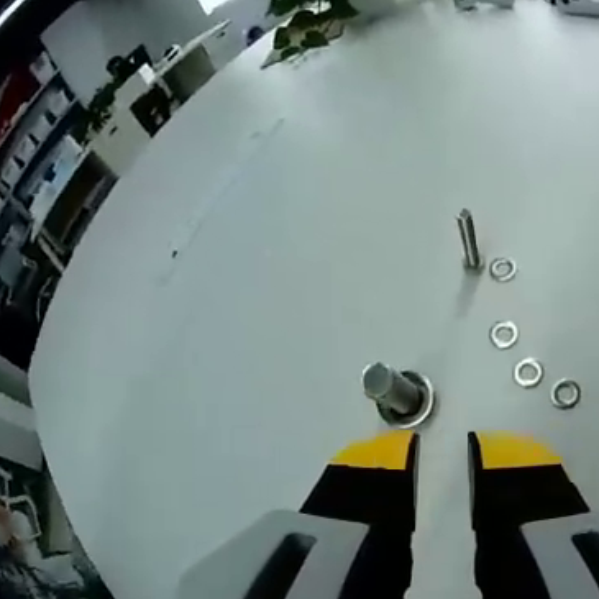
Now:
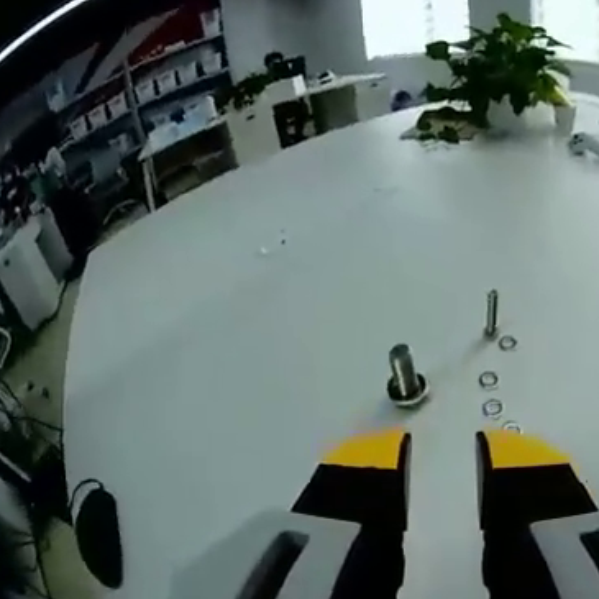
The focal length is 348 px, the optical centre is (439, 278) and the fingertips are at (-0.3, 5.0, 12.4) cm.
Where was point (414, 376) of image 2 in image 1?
[409, 388]
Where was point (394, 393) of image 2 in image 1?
[391, 415]
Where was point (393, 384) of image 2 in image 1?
[386, 407]
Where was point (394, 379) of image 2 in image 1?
[386, 405]
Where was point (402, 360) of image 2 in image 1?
[387, 385]
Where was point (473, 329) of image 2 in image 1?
[453, 268]
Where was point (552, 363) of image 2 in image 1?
[569, 277]
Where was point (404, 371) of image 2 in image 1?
[395, 393]
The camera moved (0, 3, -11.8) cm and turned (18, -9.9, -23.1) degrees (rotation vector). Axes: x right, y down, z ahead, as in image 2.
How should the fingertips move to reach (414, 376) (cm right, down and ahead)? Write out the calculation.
In image 1: (409, 388)
Lens distortion: small
Corrected for the turn = (409, 388) rotated by (-18, 9.9, 23.1) degrees = (397, 508)
Disparity in y = 508 − 376 = 132 px
Pixels from centre = 508 − 278 = 230 px
Depth = (focal length × move down − pixels from centre × move ahead) / disparity = (348 × 3 − 230 × (-11.8)) / 132 = (1044 − (-2714)) / 132 = 3758 / 132 = 28.5 cm
Right of the camera ≈ -2.1 cm
Down from the camera ≈ 8.3 cm
Offset = (right, down, depth) − fingertips = (-2.1, 8.3, 28.5) − (-0.3, 5.0, 12.4) = (-1.8, 3.3, 16.1) cm
Between the fingers? no
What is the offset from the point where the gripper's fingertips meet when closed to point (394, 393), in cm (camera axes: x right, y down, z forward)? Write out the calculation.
In image 1: (391, 415)
Lens distortion: small
Corrected for the turn = (391, 415) rotated by (-18, 9.9, 23.1) degrees = (365, 531)
Disparity in y = 531 − 393 = 138 px
Pixels from centre = 531 − 278 = 253 px
Depth = (focal length × move down − pixels from centre × move ahead) / disparity = (348 × 3 − 253 × (-11.8)) / 138 = (1044 − (-2985.4)) / 138 = 4029.4 / 138 = 29.2 cm
Right of the camera ≈ -4.0 cm
Down from the camera ≈ 10.1 cm
Offset = (right, down, depth) − fingertips = (-4.0, 10.1, 29.2) − (-0.3, 5.0, 12.4) = (-3.7, 5.1, 16.8) cm
Between the fingers? no
